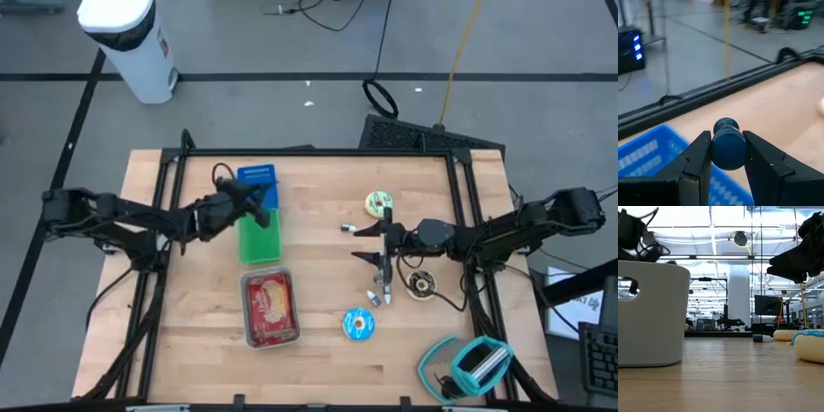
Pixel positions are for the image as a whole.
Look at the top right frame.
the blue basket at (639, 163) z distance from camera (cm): 22.0
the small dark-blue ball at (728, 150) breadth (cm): 1.7
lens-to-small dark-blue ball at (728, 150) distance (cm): 8.8
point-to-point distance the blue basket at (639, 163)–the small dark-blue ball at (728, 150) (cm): 16.9
